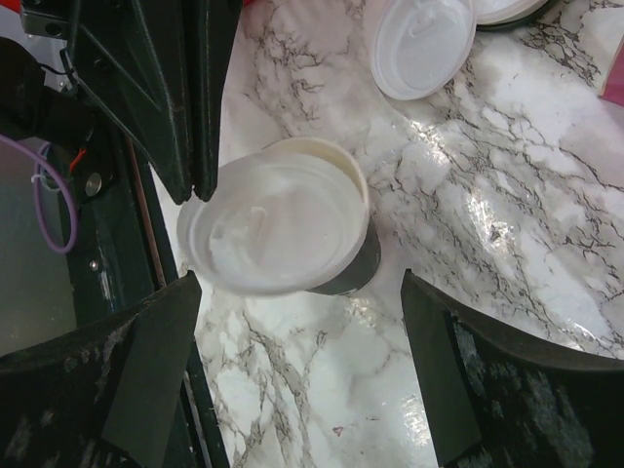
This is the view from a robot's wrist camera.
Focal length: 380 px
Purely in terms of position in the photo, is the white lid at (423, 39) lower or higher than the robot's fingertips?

The white lid at (423, 39) is higher in the photo.

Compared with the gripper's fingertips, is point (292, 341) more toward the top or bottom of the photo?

Point (292, 341) is nearer the bottom of the photo than the gripper's fingertips.

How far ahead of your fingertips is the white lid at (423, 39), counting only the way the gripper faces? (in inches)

9 in or so.

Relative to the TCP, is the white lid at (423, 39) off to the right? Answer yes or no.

yes

